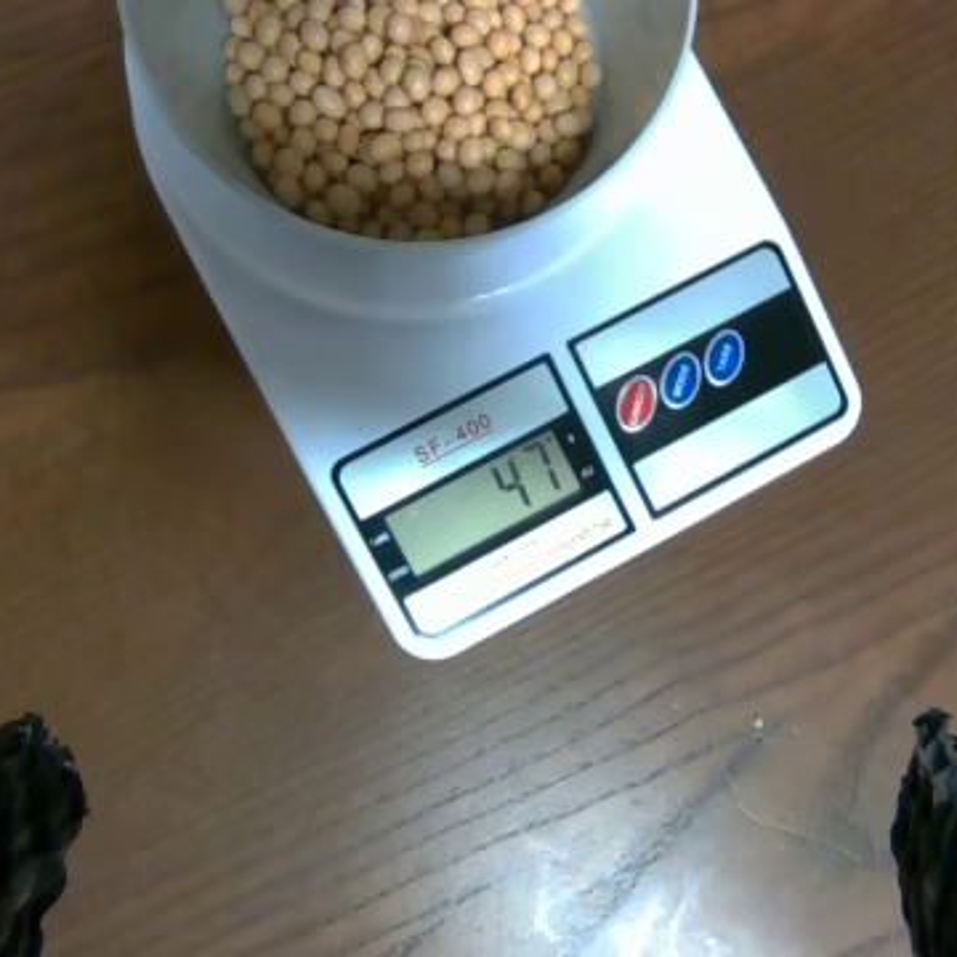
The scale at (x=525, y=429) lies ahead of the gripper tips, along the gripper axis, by 148 mm.
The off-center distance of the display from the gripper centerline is 8 mm to the right.
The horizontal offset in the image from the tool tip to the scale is 9 mm to the right.
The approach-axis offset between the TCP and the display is 143 mm.
